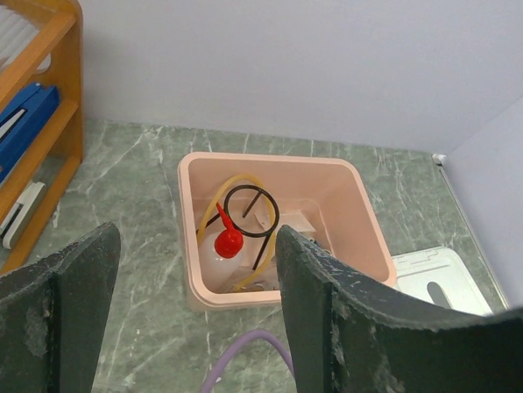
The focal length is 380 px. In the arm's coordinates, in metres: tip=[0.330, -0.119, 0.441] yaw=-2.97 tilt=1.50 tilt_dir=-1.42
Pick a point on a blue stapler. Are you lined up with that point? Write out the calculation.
Blue stapler: pixel (1, 146)
Going straight down, the gripper lands at: (117, 381)
Error right in the image ~ -0.171 m
Error up in the image ~ 0.200 m
Image right, in the arm's axes = (cos(yaw), sin(yaw)) = (cos(-2.97), sin(-2.97)) = (-0.985, -0.171)
Image up, in the arm's axes = (-sin(yaw), cos(yaw)) = (0.171, -0.985)
Move = error right * image right + error up * image up = -0.171 * (-0.985, -0.171) + 0.200 * (0.171, -0.985) = (0.203, -0.168) m
New position = tip + move = (0.330, -0.119) + (0.203, -0.168) = (0.533, -0.287) m
Distance to move = sqrt(0.203**2 + (-0.168)**2) = 0.264 m
Lined up (within 0.02 m)? 0.264 >= 0.02, so no
